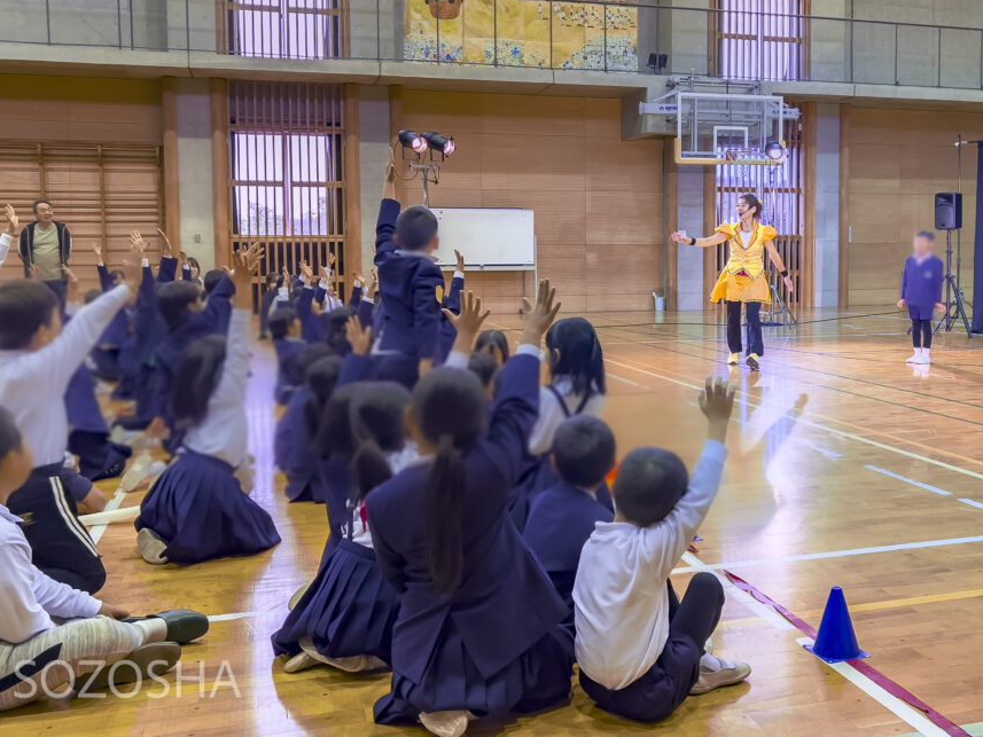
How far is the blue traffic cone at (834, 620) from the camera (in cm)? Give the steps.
Opposite edges: (832, 587), (858, 659)
Real size ≈ 21.5 cm
Apparent size = √((858 - 832)² + (659 - 587)²) = 77 px
Focal length ≈ 890 px
Depth = focal length × real size / apparent size = 890 × 21.5 / 77 = 248.5 cm
